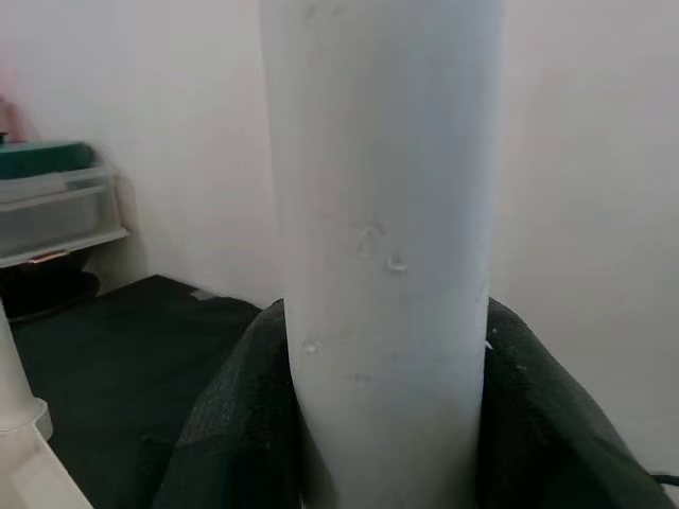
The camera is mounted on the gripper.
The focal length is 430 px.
Going straight from the leg seen at (381,256) to pixel (428,266) covers 6 millimetres.
Weighing pixel (220,308) against pixel (385,295) for camera distance, the nearer is pixel (385,295).
Measured from the camera, the leg seen at (381,256) is 56 millimetres away.
The estimated depth of pixel (428,266) from the camera is 57 millimetres.
The distance from the camera to pixel (360,466) is 63 millimetres.
Seen from the camera, pixel (436,452) lies at a depth of 63 millimetres.
Seen from the camera, pixel (263,351) lies at a depth of 68 millimetres.
The distance between the lens and pixel (449,370) is 61 millimetres.
